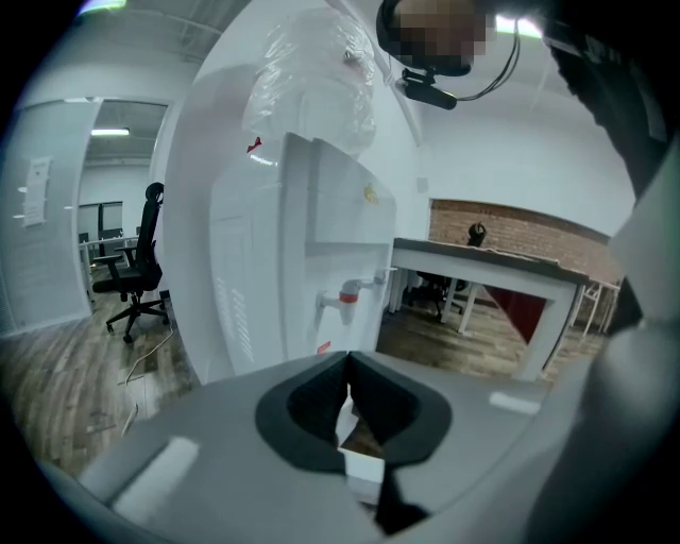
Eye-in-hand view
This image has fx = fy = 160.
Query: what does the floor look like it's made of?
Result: Wood or wood-look planks
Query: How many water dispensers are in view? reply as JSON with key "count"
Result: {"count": 1}
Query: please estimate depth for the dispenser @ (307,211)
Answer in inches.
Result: 5.3
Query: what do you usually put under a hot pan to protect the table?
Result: A trivet
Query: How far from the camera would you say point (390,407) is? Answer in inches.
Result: 2.6
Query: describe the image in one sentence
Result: A fisheye view over a gripper's dark jaws shows a white water dispenser with a plastic-wrapped bottle on top, in an office with black chairs, a table and a brick wall section.
